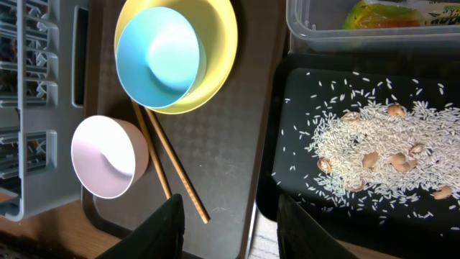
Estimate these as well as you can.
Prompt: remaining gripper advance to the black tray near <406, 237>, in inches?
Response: 4 inches.

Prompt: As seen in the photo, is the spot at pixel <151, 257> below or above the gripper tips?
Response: Below.

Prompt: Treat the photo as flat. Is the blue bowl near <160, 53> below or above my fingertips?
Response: Above.

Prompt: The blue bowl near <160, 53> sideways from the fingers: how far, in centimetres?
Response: Left by 10 centimetres.

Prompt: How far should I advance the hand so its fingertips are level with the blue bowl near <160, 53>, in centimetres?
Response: 27 centimetres.

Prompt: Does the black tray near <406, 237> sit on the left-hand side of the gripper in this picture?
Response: Nope.

